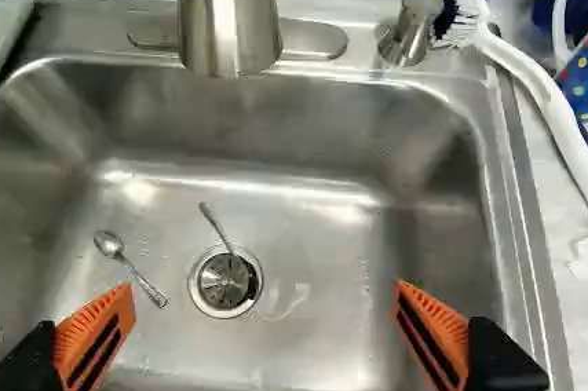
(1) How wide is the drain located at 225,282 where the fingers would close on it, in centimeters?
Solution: 10.9 cm
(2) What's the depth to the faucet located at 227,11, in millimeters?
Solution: 145 mm
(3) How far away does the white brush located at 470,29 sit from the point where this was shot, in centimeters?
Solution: 34.9 cm
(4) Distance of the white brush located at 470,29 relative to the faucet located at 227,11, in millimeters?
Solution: 335 mm
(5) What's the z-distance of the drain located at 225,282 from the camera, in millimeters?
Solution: 502 mm
